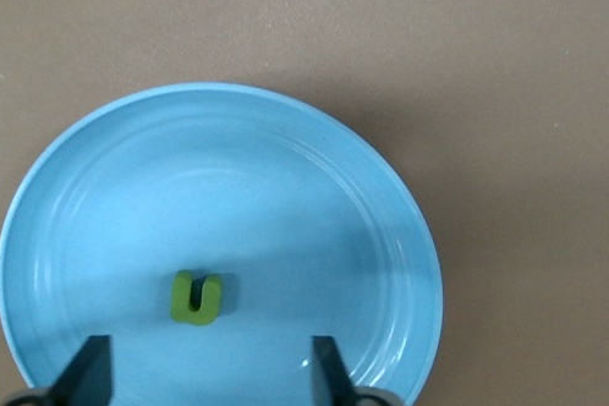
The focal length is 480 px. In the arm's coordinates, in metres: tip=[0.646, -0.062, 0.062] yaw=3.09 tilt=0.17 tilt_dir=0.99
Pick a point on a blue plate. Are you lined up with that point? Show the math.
Blue plate: pixel (91, 196)
Going straight down, the gripper lands at: (230, 277)
Error right in the picture ~ -0.064 m
Error up in the picture ~ 0.040 m
Picture right, in the arm's axes = (cos(yaw), sin(yaw)) = (cos(3.09), sin(3.09)) = (-0.999, 0.052)
Picture up, in the arm's axes = (-sin(yaw), cos(yaw)) = (-0.052, -0.999)
Move = error right * picture right + error up * picture up = -0.064 * (-0.999, 0.052) + 0.040 * (-0.052, -0.999) = (0.062, -0.043) m
New position = tip + move = (0.646, -0.062) + (0.062, -0.043) = (0.708, -0.105) m
Distance to move = sqrt(0.062**2 + (-0.043)**2) = 0.075 m
Lined up (within 0.02 m)? 0.075 >= 0.02, so no
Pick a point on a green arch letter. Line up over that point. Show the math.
Green arch letter: pixel (197, 298)
Going straight down, the gripper lands at: (230, 277)
Error right in the picture ~ -0.016 m
Error up in the picture ~ -0.011 m
Picture right, in the arm's axes = (cos(yaw), sin(yaw)) = (cos(3.09), sin(3.09)) = (-0.999, 0.052)
Picture up, in the arm's axes = (-sin(yaw), cos(yaw)) = (-0.052, -0.999)
Move = error right * picture right + error up * picture up = -0.016 * (-0.999, 0.052) + (-0.011) * (-0.052, -0.999) = (0.017, 0.010) m
New position = tip + move = (0.646, -0.062) + (0.017, 0.010) = (0.663, -0.052) m
Distance to move = sqrt(0.017**2 + 0.010**2) = 0.01972 m
Lined up to begin with (within 0.02 m)? 0.01972 < 0.02, so yes
